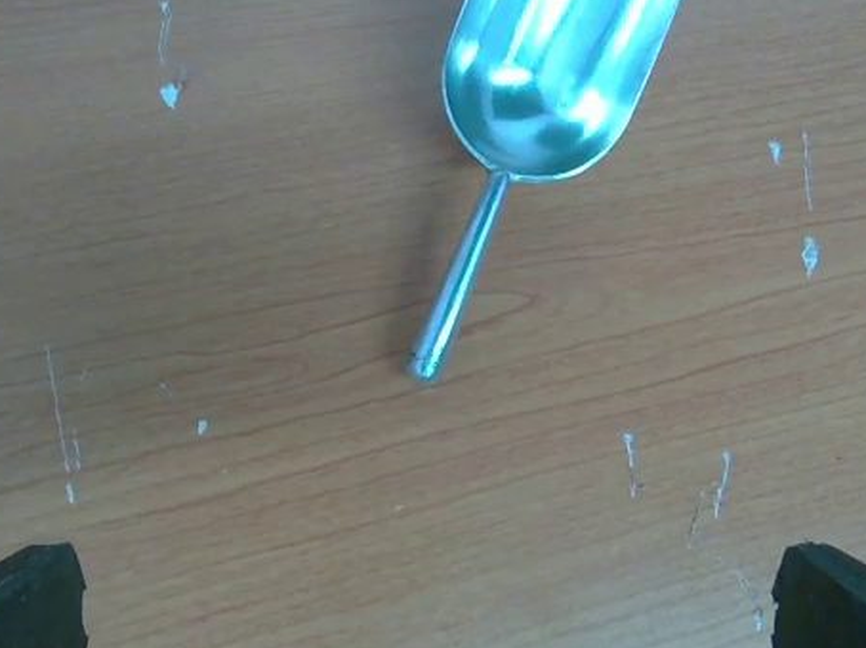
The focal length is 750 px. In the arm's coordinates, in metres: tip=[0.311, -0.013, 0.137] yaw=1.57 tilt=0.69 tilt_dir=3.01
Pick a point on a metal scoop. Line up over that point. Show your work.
Metal scoop: pixel (565, 20)
Spot straight below the gripper: (382, 547)
Offset right in the image ≈ 0.046 m
Offset up in the image ≈ 0.144 m
Image right, in the arm's axes = (cos(yaw), sin(yaw)) = (cos(1.57), sin(1.57)) = (0.001, 1.000)
Image up, in the arm's axes = (-sin(yaw), cos(yaw)) = (-1.000, 0.001)
Move = offset right × image right + offset up × image up = 0.046 × (0.001, 1.000) + 0.144 × (-1.000, 0.001) = (-0.144, 0.046) m
Target = tip + move = (0.311, -0.013) + (-0.144, 0.046) = (0.167, 0.033) m
Distance to move = √((-0.144)² + 0.046²) = 0.151 m
Lined up already (within 0.02 m)? 0.151 ≥ 0.02, so no
